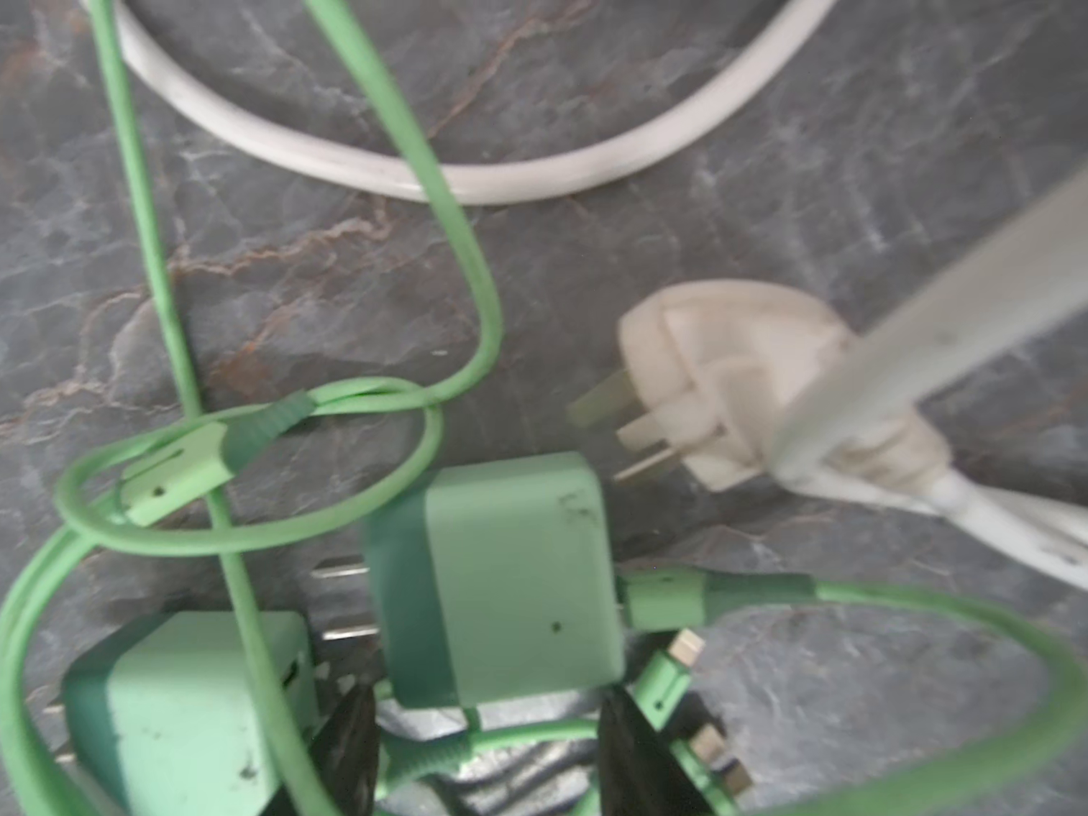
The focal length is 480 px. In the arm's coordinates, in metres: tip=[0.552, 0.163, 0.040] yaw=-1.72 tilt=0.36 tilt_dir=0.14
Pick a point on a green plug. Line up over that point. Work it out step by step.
Green plug: at (501, 581)
Where the gripper would land: (485, 699)
Gap right in the image ≈ 0.004 m
Gap up in the image ≈ 0.024 m
Image right, in the arm's axes = (cos(yaw), sin(yaw)) = (cos(-1.72), sin(-1.72)) = (-0.149, -0.989)
Image up, in the arm's axes = (-sin(yaw), cos(yaw)) = (0.989, -0.149)
Move = gap right · image right + gap up · image up = 0.004 · (-0.149, -0.989) + 0.024 · (0.989, -0.149) = (0.023, -0.008) m
New position = tip + move = (0.552, 0.163) + (0.023, -0.008) = (0.575, 0.155) m
Distance to move = √(0.023² + (-0.008)²) = 0.024 m
Lined up already (within 0.02 m)? 0.024 ≥ 0.02, so no
